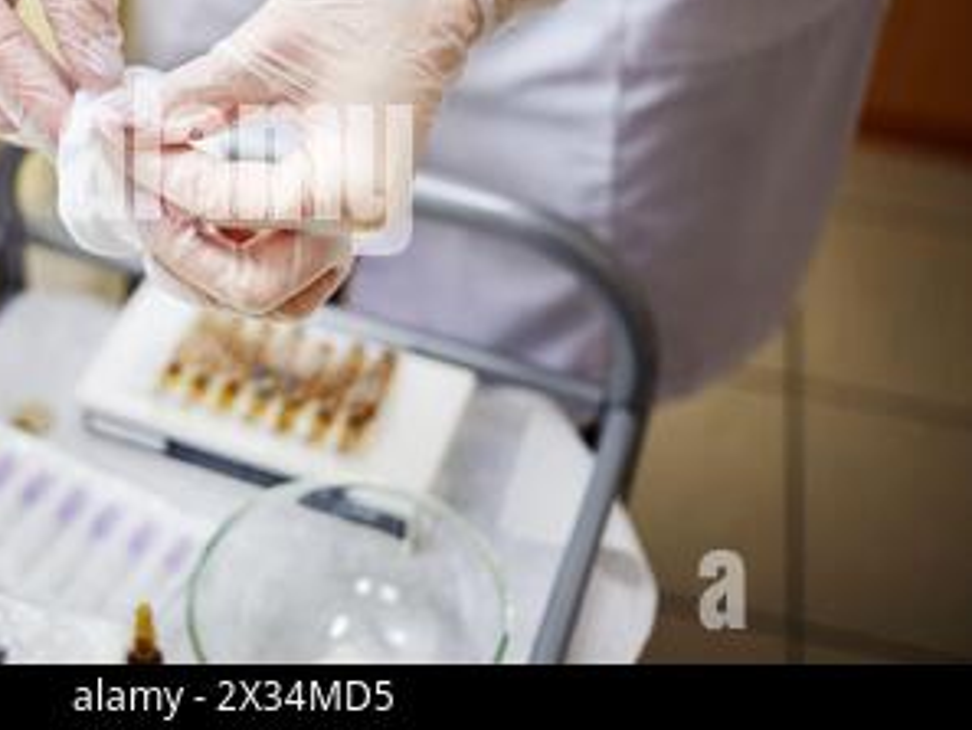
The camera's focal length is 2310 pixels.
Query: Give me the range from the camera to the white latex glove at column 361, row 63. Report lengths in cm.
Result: The white latex glove at column 361, row 63 has a depth from the camera of 76.8 centimeters.
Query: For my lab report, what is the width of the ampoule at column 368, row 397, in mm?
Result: The real-world width of the ampoule at column 368, row 397 is close to 12 millimeters.
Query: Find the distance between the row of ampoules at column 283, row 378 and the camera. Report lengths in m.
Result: Measured from the camera, the row of ampoules at column 283, row 378 is 0.983 meters away.
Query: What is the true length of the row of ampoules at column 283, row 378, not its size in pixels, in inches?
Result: The longest visible dimension of the row of ampoules at column 283, row 378 is 3.6 inches.
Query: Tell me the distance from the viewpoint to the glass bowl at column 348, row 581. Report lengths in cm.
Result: The glass bowl at column 348, row 581 has a depth from the camera of 92.8 centimeters.
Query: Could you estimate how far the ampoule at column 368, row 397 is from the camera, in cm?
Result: The ampoule at column 368, row 397 sits 97.5 centimeters from the camera.
